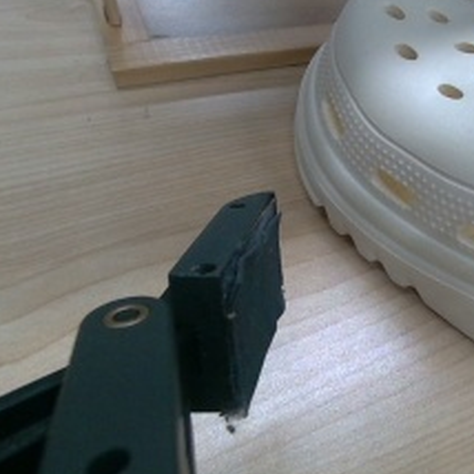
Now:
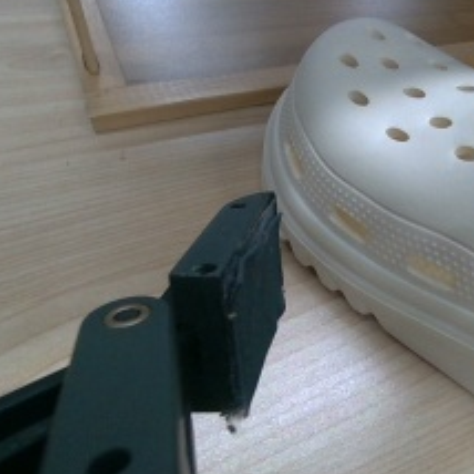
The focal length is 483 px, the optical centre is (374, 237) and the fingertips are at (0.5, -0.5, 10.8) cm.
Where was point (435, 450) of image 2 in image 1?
out of view
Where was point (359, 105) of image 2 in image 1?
[408, 59]
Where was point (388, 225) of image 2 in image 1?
[439, 190]
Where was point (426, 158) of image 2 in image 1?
out of view
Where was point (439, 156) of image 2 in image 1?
out of view
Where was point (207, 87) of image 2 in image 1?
[234, 44]
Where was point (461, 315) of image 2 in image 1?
out of view
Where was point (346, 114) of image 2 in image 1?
[393, 68]
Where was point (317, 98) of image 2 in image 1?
[361, 51]
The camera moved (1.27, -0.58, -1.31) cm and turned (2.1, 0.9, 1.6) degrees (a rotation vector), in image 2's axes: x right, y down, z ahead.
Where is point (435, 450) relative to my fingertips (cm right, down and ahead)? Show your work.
In image 1: out of view, so can't triangulate
Estimated depth: about 16.8 cm
Right of the camera = (x - centre x) * depth / focal length = (435 - 374) * 16.8 / 483 = 2.1 cm
Down from the camera = (y - centre y) * depth / focal length = (450 - 237) * 16.8 / 483 = 7.4 cm
From the fingertips = (right, down, depth) - fingertips = (2.1, 7.4, 16.8) - (0.5, -0.5, 10.8) = (1.6, 7.9, 6.0) cm
If I closed now, would that point be between the fingertips? no
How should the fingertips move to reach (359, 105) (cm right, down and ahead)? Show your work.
In image 1: (408, 59)
Lens distortion: small
With the camera's turn undone = (408, 59) rotated by (-2.1, -0.9, -1.6) degrees = (395, 78)
Shift in x = 395 - 359 = 36 px
Pixels from centre = 395 - 374 = 21 px
Depth = (focal length * move right - pixels from centre * move ahead) / shift = (483 * 1.27 - 21 * (-1.31)) / 36 = (613.41 - (-27.51)) / 36 = 640.92 / 36 = 17.8 cm
Right of the camera = (x - centre x) * depth / focal length = (359 - 374) * 17.8 / 483 = -0.6 cm
Down from the camera = (y - centre y) * depth / focal length = (105 - 237) * 17.8 / 483 = -4.9 cm
From the fingertips = (right, down, depth) - fingertips = (-0.6, -4.9, 17.8) - (0.5, -0.5, 10.8) = (-1.1, -4.4, 7.0) cm
If I closed now, would that point be between the fingertips? no
